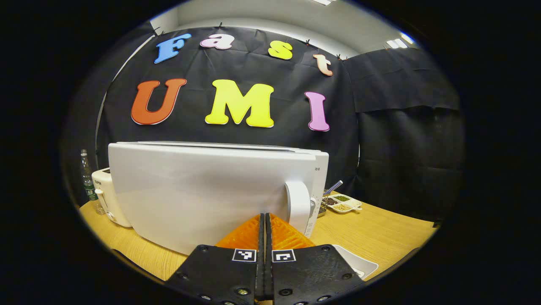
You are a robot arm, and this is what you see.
| the white microwave at (202, 191) depth (from camera) (inches) | 5.1 |
| the surface at (261, 250) camera range (inches) | 2.8 |
| which nearer the white handle at (298, 206) or the control panel at (321, 186) | white handle |
| the white handle at (298, 206) ↔ the white microwave at (202, 191) distance (inches) | 4.1 |
| farther target (the surface at (154, 126), the surface at (259, 198)) | surface at (154, 126) |
| additional distance the surface at (250, 103) beyond the surface at (281, 195) (inches) | 18.9 |
| nearer item, the surface at (204, 133) vs the surface at (207, 205) | surface at (207, 205) |
